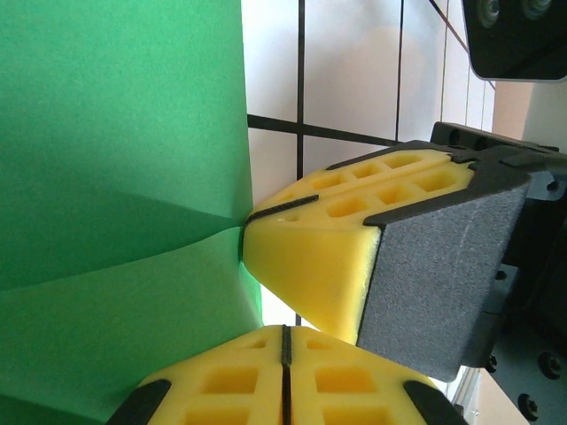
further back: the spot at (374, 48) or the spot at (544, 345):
The spot at (374, 48)
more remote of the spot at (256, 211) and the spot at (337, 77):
The spot at (337, 77)
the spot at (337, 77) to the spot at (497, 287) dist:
10 cm
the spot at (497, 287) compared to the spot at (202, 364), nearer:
The spot at (202, 364)
